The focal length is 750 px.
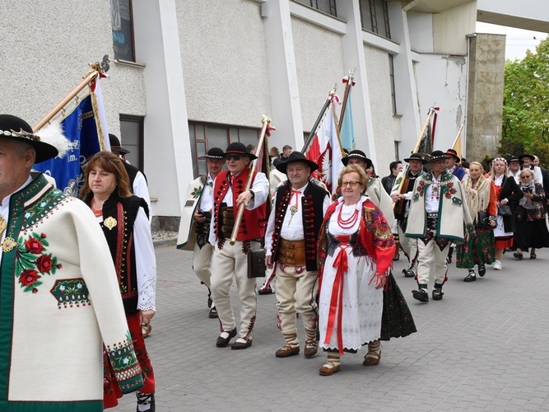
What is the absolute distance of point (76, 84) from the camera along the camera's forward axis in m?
15.6

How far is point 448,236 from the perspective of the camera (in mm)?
9911

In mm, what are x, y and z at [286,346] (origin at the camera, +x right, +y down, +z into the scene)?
(116, 1317, 7046)

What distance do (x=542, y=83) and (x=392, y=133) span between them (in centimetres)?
2526

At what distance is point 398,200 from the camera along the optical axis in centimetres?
1197

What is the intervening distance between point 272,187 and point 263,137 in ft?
7.59

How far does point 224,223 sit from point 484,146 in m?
33.0

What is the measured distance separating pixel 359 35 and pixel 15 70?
1659 cm

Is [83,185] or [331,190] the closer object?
[83,185]

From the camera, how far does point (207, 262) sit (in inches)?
335

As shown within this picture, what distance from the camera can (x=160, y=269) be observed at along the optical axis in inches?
518

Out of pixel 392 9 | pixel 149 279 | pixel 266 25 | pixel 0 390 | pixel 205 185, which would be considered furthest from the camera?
pixel 392 9

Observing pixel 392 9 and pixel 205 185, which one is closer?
pixel 205 185

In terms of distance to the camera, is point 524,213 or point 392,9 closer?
point 524,213

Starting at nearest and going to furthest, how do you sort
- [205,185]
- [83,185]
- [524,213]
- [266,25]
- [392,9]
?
[83,185], [205,185], [524,213], [266,25], [392,9]

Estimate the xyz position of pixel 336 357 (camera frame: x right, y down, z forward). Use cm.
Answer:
(53, 129, 639)

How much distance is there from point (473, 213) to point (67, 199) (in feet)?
32.5

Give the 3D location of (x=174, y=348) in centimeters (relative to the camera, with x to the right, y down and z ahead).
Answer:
(-98, 140, 743)

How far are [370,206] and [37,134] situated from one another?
367 cm

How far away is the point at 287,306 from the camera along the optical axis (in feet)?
23.0

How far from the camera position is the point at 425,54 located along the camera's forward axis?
36.0 m

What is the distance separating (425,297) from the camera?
31.6ft

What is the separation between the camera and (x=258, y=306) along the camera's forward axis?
9.69 m
